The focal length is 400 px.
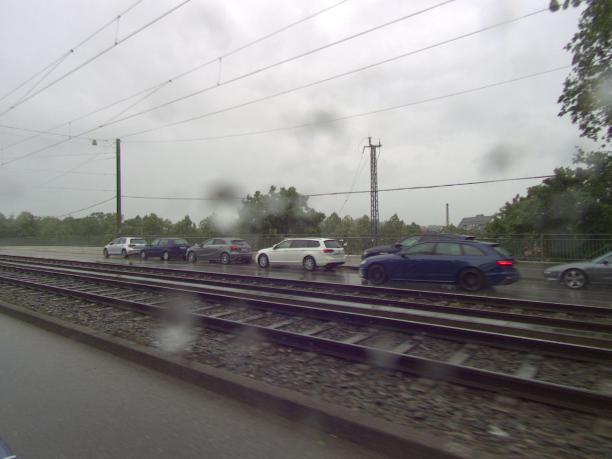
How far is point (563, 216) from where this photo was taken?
1929cm

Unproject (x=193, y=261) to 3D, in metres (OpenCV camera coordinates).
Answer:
(-6.55, 1.78, 22.97)

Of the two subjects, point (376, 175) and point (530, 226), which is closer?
point (530, 226)

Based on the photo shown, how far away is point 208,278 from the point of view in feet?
41.8

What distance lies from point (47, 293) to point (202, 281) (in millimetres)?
4114

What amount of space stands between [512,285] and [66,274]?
45.8 ft

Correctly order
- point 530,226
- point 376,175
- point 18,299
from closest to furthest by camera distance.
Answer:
point 18,299
point 530,226
point 376,175

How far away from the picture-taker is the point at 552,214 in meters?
19.8

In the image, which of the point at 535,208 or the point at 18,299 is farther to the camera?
the point at 535,208

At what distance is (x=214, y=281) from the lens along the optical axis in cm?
1035

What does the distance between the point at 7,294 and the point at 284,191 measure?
29.4m

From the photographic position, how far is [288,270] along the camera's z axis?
18600mm

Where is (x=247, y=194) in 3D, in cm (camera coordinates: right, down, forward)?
(-539, -312, 3673)

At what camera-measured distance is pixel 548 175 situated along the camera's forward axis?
16.6 m

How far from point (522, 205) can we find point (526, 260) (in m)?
11.3

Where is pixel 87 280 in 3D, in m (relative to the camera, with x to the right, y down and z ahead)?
(-6.38, 1.44, 11.44)

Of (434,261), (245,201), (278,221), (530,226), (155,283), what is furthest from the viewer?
(245,201)

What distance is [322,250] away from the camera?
17.6 metres

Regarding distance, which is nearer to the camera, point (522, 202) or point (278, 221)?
point (522, 202)

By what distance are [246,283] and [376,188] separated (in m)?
32.0

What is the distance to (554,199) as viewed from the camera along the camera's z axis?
62.1 ft

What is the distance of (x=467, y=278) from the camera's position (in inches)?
435

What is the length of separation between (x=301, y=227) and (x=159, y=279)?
2597cm
